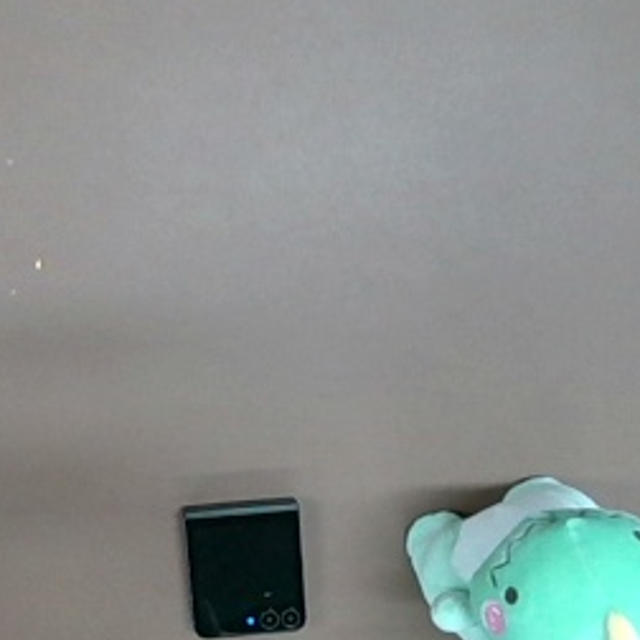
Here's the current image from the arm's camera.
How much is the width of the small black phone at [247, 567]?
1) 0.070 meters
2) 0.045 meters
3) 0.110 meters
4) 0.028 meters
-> 1
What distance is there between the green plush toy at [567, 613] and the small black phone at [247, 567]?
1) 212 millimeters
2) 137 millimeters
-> 1
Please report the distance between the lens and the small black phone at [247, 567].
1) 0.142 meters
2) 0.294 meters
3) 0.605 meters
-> 3
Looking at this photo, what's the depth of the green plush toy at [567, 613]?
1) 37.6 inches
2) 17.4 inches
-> 2
